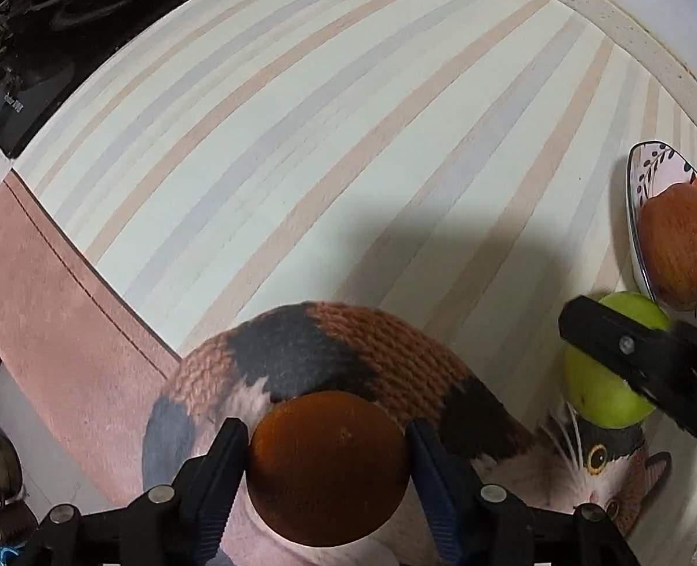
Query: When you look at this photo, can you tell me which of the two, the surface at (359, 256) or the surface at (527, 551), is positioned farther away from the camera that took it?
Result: The surface at (359, 256).
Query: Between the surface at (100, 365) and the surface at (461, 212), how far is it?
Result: Roughly 0.188 m.
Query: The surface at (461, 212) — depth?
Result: Roughly 0.162 m.
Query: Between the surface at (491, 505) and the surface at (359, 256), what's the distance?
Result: Roughly 0.112 m.
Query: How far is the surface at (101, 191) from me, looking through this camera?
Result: Roughly 0.160 m.
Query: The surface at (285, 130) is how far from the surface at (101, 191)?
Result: Roughly 0.107 m.
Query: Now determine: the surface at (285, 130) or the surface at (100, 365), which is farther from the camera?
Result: The surface at (285, 130).
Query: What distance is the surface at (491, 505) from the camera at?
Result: Roughly 0.063 m.
